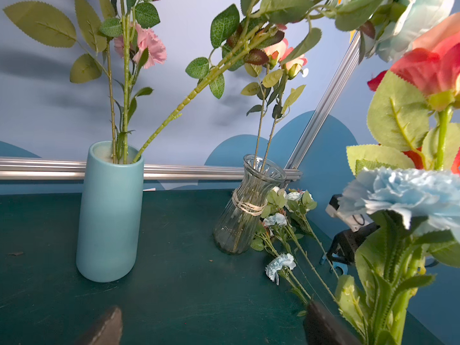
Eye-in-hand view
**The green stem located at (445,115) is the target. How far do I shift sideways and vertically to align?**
About 174 mm right and 58 mm up.

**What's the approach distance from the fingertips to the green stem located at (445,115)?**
102 mm in the pointing direction.

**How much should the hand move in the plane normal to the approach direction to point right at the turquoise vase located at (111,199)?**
Move 135 mm left and 60 mm down.

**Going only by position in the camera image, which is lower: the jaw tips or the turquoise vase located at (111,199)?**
The jaw tips are lower in the camera image.

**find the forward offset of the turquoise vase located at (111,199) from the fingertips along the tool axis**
Roughly 183 mm.

